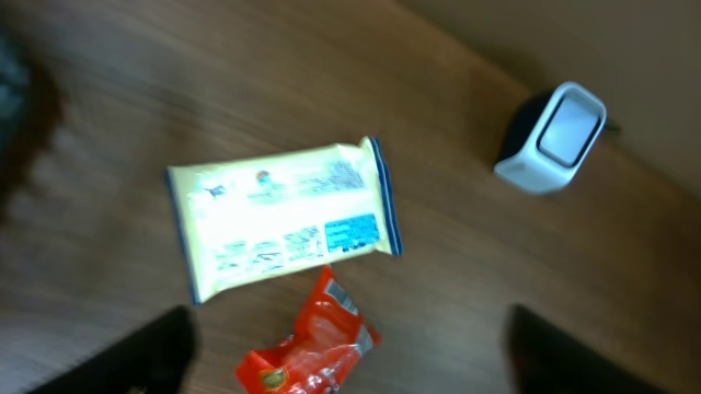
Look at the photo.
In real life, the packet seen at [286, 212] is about 23 cm long.
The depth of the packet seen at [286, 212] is 37 cm.
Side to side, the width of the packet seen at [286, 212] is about 12 cm.
